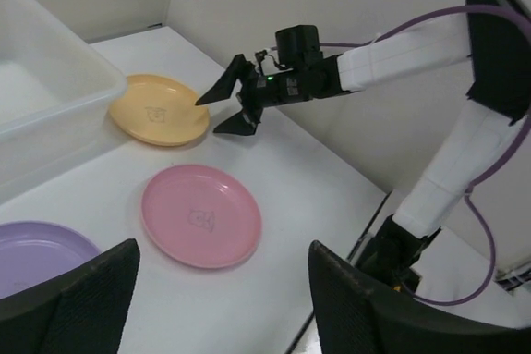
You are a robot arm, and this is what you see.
Lateral shift needed to align the end effector with the pink dish at <199, 214>, in m?
=> left by 0.055 m
Hey, is the purple plate at <6, 259> within 0.2 m of your fingertips right now?
=> no
How far in front of the end effector tip, along its axis, is the pink dish at <199, 214>, in m?
=> around 0.283 m
